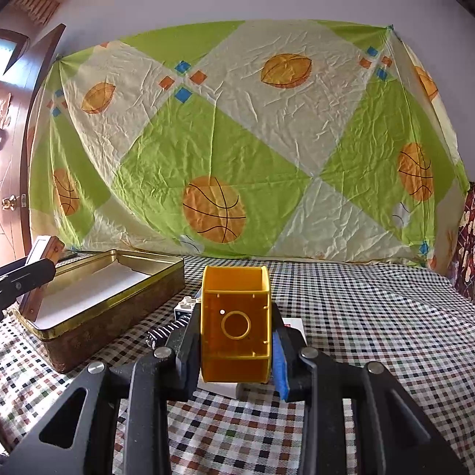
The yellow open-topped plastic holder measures 3.2 centimeters across.
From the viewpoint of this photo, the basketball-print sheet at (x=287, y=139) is 46.6 centimeters away.
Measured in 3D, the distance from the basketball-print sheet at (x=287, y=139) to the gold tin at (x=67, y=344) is 54.6 centimeters.
